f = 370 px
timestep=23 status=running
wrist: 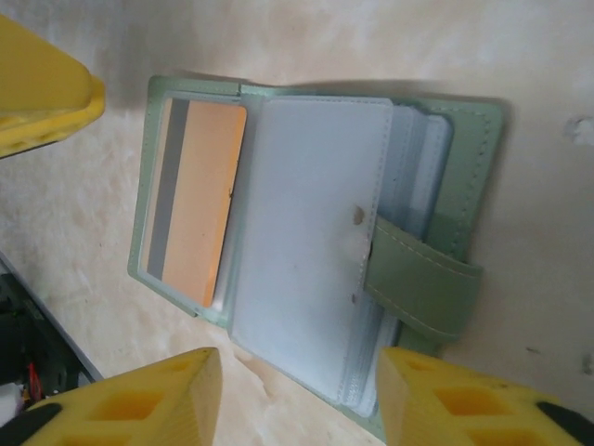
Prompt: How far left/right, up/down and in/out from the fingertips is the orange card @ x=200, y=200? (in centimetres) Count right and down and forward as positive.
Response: (-4.3, -1.3, 8.1)

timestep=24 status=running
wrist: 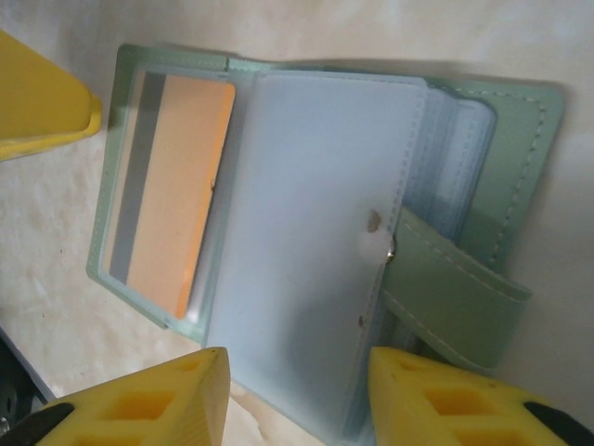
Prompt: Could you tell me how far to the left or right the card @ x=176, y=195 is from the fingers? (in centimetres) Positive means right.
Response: -4.6

